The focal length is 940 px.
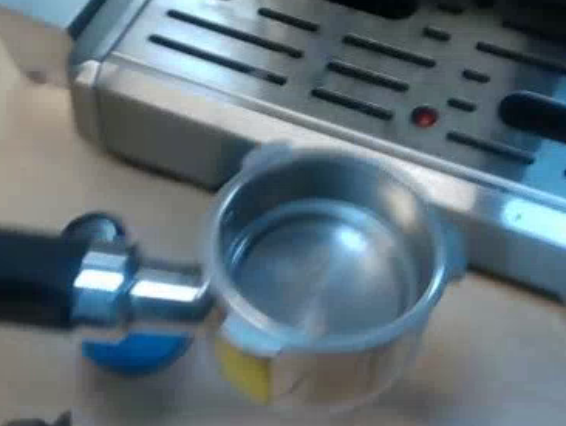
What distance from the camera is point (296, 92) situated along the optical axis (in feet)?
1.307

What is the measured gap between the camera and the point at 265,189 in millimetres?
244

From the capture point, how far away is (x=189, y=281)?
24.9cm

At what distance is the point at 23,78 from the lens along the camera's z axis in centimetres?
50.0

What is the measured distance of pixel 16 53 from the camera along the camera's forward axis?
48.6cm

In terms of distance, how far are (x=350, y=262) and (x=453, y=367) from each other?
15.5 cm

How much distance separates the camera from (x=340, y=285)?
0.798 feet

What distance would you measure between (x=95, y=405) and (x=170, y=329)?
0.160 m

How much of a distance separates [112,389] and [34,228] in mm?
93

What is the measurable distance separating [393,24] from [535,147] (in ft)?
0.288

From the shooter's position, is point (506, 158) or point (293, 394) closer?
point (293, 394)

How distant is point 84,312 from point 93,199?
0.704 feet

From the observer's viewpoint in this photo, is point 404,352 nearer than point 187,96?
Yes

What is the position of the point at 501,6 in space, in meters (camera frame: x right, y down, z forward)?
(0.095, -0.089, 0.408)

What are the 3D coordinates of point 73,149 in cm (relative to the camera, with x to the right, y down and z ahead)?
(-10.0, -3.0, 47.1)

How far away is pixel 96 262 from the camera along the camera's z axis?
249 millimetres

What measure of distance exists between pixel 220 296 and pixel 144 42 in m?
0.229

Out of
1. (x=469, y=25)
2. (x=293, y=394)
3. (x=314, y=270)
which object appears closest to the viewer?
(x=293, y=394)

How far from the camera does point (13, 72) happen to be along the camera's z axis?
0.503 metres

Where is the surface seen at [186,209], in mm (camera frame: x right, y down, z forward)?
(-44, -1, 443)

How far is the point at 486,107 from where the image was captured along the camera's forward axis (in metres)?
0.380

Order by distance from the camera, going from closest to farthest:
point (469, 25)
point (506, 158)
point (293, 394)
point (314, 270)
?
point (293, 394), point (314, 270), point (506, 158), point (469, 25)

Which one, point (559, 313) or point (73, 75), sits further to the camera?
point (73, 75)
